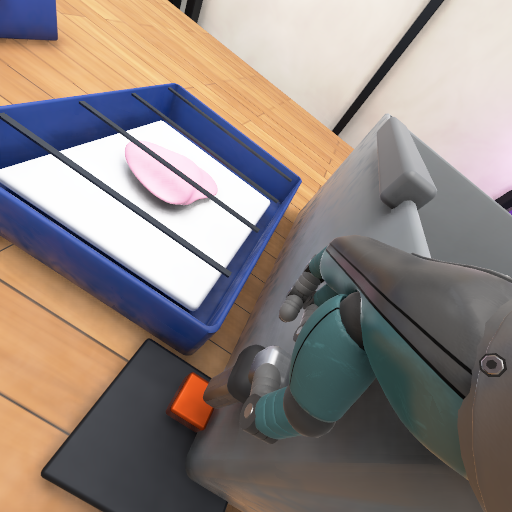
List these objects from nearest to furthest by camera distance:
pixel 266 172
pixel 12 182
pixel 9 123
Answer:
pixel 9 123, pixel 12 182, pixel 266 172

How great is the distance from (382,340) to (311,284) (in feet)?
0.377

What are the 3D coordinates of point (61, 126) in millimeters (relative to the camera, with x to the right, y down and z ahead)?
(-389, -259, 493)

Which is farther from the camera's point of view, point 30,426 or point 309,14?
point 309,14

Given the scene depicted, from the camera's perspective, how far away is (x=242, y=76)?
58.62 inches

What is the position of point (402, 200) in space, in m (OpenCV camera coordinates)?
(0.146, -0.055, 0.247)

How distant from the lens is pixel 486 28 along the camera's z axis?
1400 millimetres

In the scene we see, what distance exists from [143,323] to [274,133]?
1114 millimetres

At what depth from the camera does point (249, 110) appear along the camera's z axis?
1226 millimetres

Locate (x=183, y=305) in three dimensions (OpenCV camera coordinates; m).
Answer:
(-0.129, 0.088, 0.438)

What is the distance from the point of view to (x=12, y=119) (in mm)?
373

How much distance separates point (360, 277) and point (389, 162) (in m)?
0.266

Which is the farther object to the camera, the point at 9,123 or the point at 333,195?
the point at 333,195

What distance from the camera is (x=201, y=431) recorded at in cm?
34.0

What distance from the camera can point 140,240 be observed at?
0.453m

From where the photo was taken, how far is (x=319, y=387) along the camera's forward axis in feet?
0.286

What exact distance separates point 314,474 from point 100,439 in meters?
0.290

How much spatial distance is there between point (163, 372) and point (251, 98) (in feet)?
4.657

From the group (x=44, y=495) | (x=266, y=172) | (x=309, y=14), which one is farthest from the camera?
(x=309, y=14)

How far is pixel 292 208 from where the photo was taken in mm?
883

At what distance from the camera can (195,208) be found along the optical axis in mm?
570

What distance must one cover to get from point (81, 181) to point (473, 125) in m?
2.276

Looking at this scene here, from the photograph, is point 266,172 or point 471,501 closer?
point 471,501
